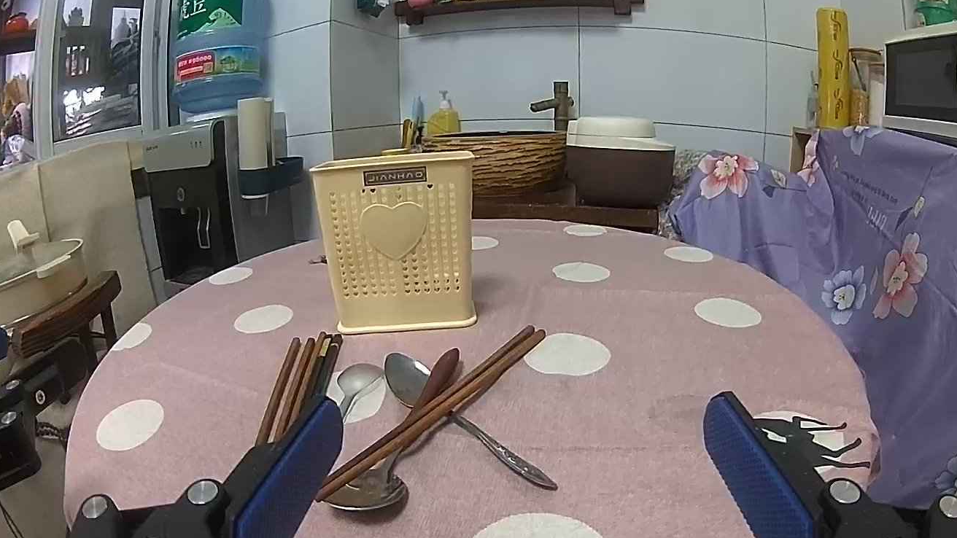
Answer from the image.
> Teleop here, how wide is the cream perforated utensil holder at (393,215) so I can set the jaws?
About 13.0 centimetres
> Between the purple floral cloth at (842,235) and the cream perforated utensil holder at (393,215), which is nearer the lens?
The cream perforated utensil holder
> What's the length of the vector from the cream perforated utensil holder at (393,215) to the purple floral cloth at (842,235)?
About 97.0 centimetres
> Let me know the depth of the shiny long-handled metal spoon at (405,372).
About 31.2 centimetres
